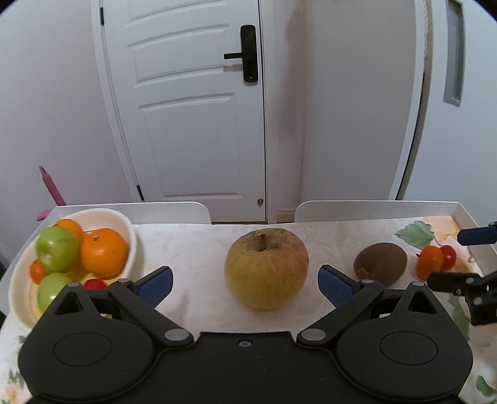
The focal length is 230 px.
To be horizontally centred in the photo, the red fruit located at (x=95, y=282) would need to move right.
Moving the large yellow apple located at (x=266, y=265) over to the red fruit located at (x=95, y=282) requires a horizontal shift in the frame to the left.
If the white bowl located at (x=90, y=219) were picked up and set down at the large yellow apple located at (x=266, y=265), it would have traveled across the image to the right.
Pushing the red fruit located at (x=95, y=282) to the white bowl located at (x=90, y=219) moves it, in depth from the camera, farther
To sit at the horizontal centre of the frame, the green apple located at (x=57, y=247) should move right.
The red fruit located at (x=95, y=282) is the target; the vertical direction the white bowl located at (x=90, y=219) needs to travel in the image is down.
